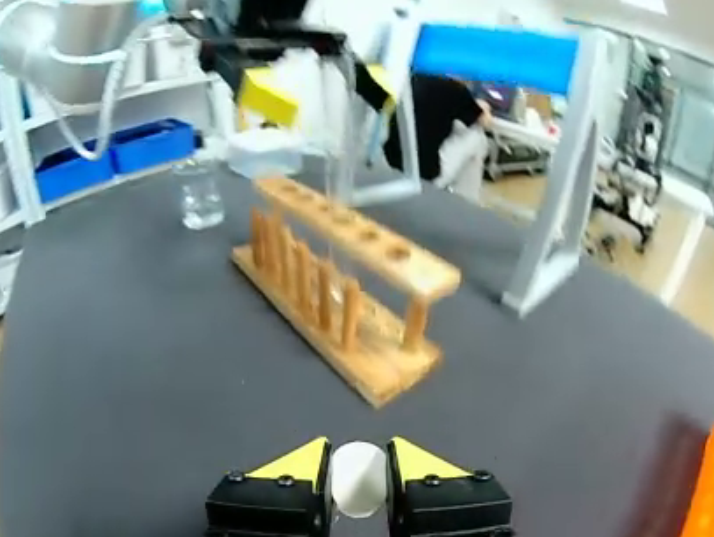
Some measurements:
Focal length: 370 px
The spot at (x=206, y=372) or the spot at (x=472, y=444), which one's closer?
the spot at (x=472, y=444)

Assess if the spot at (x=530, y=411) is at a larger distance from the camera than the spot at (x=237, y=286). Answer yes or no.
no

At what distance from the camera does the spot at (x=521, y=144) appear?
3.340 metres

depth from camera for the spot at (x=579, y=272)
0.411 metres

